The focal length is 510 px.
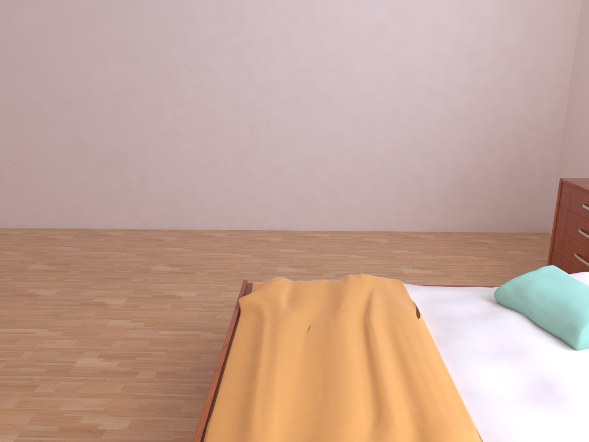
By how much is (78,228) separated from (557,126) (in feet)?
12.6

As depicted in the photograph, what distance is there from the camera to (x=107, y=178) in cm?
405

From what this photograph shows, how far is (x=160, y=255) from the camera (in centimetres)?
356

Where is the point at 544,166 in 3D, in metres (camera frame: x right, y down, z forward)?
(1.93, -0.42, 3.93)

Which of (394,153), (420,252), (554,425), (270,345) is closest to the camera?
(554,425)

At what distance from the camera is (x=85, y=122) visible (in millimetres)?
3933

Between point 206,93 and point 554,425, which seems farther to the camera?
point 206,93

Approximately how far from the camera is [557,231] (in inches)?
122

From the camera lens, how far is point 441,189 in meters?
4.01

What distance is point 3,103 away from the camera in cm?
391

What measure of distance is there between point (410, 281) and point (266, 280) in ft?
2.90

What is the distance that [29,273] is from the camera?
3.24m

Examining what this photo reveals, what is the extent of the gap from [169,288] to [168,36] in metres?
1.90

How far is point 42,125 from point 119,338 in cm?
227

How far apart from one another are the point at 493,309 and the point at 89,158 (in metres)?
3.23

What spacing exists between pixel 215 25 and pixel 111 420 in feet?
9.30

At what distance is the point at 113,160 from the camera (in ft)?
13.2

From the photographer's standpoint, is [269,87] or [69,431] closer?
[69,431]

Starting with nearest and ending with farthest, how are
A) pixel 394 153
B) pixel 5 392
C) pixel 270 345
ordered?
pixel 270 345 → pixel 5 392 → pixel 394 153

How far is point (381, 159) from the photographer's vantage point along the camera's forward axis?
13.0 ft

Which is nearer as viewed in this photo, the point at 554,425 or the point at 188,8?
the point at 554,425

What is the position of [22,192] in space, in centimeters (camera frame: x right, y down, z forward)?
(-218, -23, 410)

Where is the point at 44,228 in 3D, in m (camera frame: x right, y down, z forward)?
(-2.05, 0.06, 4.18)
